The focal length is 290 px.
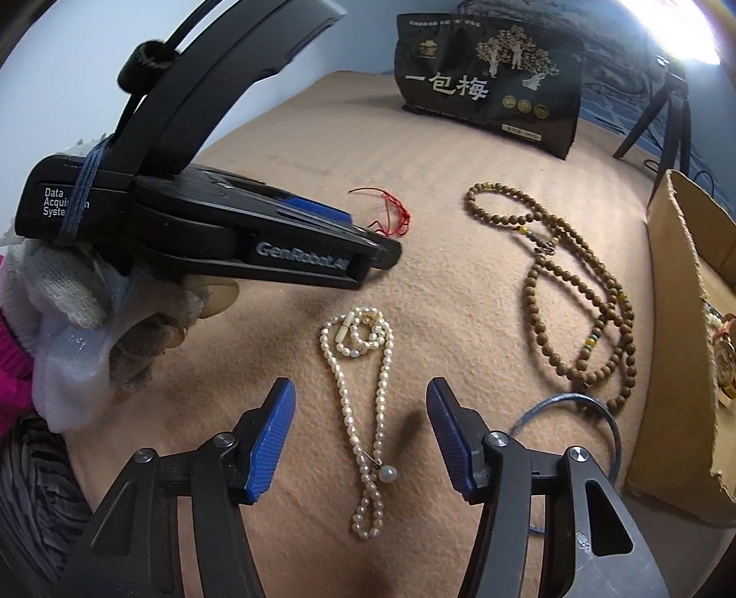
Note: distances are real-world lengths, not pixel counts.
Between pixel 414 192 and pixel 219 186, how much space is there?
0.170 metres

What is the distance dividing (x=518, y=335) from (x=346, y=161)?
22.4 centimetres

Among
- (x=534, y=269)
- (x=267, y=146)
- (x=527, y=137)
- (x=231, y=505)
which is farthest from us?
(x=267, y=146)

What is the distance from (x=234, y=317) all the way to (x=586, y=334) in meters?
0.218

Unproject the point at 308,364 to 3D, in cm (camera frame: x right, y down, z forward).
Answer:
(-3.2, 3.5, 15.0)

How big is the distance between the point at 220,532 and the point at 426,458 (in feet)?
0.315

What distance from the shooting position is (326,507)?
106 mm

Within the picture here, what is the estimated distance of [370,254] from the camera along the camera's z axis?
0.102 meters

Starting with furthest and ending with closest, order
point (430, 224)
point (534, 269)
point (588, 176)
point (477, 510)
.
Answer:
point (588, 176)
point (430, 224)
point (534, 269)
point (477, 510)

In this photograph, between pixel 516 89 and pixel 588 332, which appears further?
pixel 516 89

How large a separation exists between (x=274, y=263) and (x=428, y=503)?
115mm

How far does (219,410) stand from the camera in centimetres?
14.0

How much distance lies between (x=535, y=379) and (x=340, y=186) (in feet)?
0.685

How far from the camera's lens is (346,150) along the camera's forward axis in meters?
0.279

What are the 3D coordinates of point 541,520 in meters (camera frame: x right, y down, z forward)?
(0.081, 0.100, 0.085)

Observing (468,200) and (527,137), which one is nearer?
(468,200)

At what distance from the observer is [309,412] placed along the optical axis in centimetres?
13.4

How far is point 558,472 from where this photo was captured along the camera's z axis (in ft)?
0.199

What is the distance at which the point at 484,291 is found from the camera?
158mm

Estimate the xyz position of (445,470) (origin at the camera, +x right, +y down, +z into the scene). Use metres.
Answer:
(0.035, 0.076, 0.109)

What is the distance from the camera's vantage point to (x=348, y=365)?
0.481 ft

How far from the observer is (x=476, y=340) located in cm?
14.3

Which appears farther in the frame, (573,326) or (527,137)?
(527,137)
